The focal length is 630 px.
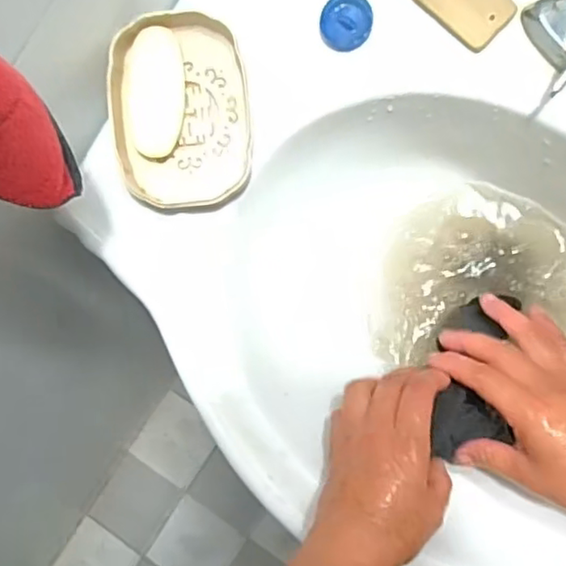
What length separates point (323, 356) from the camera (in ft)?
1.644

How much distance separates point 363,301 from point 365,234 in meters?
0.055

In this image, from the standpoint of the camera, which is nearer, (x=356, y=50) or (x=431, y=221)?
(x=356, y=50)

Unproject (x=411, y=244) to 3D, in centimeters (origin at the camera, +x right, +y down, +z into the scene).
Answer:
(10.7, -3.2, 52.7)

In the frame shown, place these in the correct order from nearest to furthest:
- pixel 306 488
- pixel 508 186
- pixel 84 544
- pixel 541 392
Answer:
pixel 541 392, pixel 306 488, pixel 508 186, pixel 84 544

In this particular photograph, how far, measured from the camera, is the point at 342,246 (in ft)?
1.673

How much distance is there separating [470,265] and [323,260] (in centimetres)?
12.5

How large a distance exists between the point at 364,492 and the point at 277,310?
15.8 centimetres

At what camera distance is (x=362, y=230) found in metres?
0.514

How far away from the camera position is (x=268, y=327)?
1.567 feet

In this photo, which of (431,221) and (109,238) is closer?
(109,238)

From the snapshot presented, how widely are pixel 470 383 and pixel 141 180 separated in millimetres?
268

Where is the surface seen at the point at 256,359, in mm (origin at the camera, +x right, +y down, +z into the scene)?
(-19, 57, 466)

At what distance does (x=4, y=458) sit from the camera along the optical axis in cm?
115.4

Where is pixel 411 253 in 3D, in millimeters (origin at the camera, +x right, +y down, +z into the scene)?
(108, -25, 527)

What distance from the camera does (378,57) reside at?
445mm

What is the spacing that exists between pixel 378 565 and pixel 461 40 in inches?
13.43

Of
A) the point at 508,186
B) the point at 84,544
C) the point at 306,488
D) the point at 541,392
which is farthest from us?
the point at 84,544

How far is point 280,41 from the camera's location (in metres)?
0.449

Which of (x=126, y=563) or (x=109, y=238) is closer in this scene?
(x=109, y=238)

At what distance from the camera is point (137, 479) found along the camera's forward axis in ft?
4.104

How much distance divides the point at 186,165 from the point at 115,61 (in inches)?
3.29

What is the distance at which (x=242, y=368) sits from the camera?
0.456m
